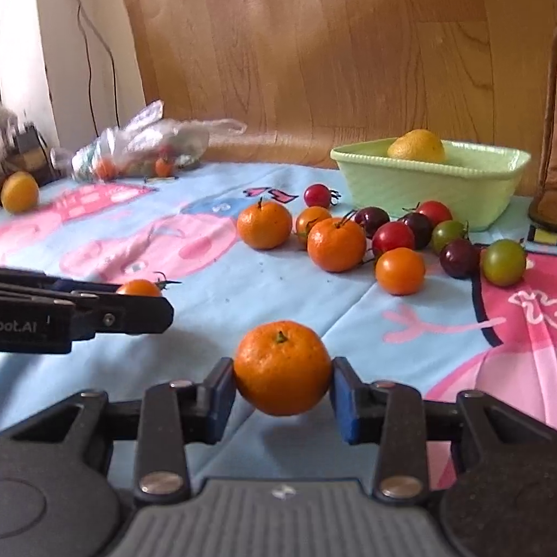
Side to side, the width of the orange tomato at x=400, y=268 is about 29mm.
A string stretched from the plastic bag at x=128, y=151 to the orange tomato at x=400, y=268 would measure 519mm.
